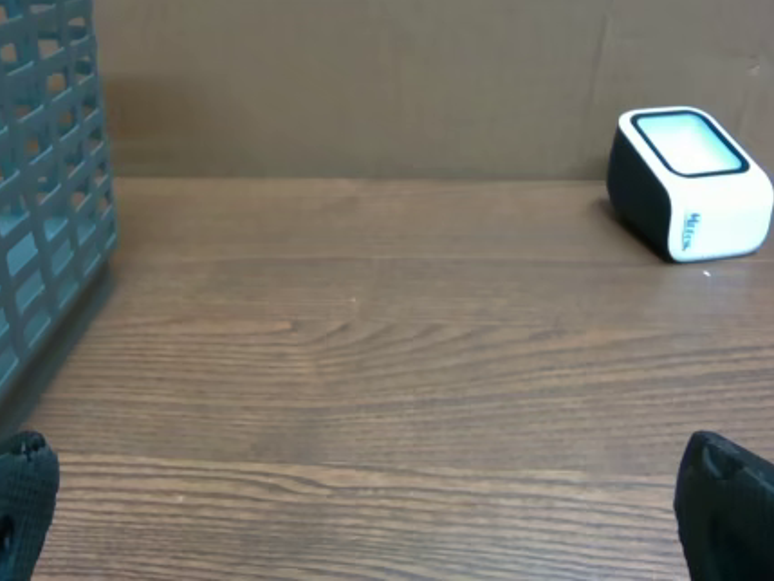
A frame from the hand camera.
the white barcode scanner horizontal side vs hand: Right
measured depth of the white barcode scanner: 44.0 cm
